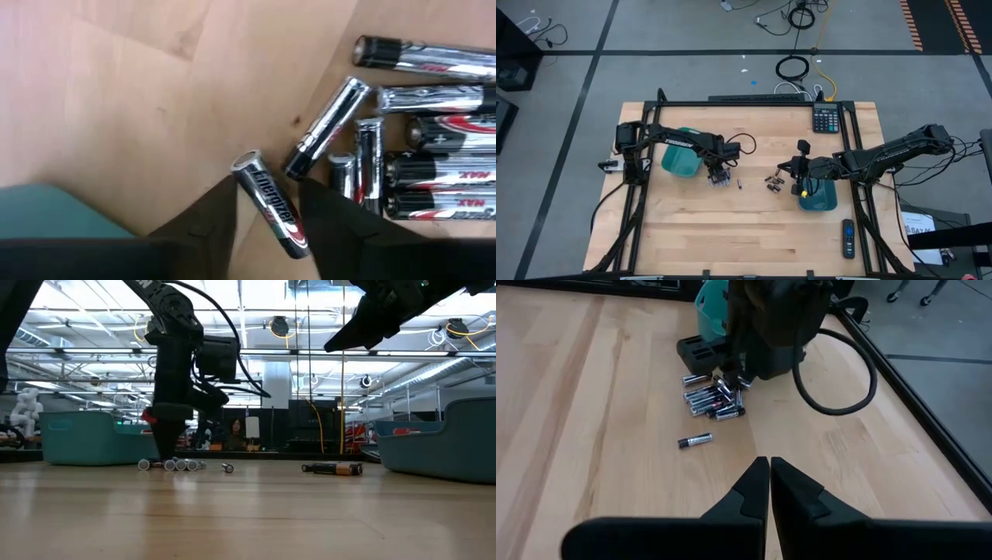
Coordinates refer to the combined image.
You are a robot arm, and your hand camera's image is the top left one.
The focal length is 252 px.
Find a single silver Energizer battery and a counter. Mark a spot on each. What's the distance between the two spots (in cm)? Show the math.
Single silver Energizer battery: pixel (271, 203), depth ≈ 9.5 cm
Counter: pixel (116, 101), depth ≈ 10.2 cm
Difference in the image plane ≈ 7.4 cm
Depth difference = 10.2 − 9.5 = 0.7 cm
Total distance = √(difference in the image plane² + depth difference²) = √(7.4² + 0.7²) = 7.4 cm
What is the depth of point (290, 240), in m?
0.098
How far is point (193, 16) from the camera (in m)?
0.087
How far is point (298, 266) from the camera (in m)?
0.123
